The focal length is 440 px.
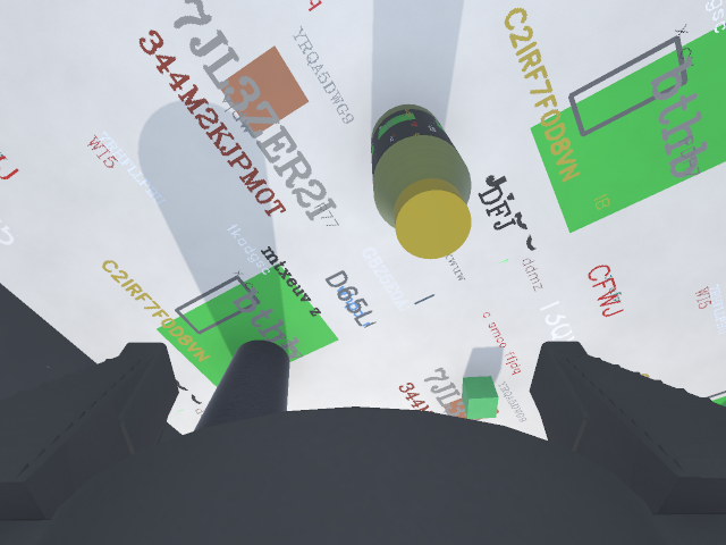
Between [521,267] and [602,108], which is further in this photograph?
[521,267]

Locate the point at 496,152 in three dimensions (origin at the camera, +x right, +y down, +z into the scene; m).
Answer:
(0.086, -0.077, 0.285)

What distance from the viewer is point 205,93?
266 mm

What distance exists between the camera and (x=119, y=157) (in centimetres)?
28.6

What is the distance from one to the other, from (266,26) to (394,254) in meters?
0.17

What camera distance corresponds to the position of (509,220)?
1.016 feet

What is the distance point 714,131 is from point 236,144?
0.991 ft

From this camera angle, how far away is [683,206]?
304 millimetres

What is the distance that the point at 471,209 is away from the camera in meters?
0.30

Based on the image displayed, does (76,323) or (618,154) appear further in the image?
(76,323)

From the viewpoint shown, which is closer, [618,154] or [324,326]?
[618,154]

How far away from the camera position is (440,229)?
0.17 meters

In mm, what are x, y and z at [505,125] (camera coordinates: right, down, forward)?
(89, -92, 276)

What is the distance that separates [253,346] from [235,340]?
0.02 m

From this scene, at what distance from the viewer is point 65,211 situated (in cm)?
30.6

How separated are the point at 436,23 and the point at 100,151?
222 mm

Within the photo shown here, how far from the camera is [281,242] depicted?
0.32 meters
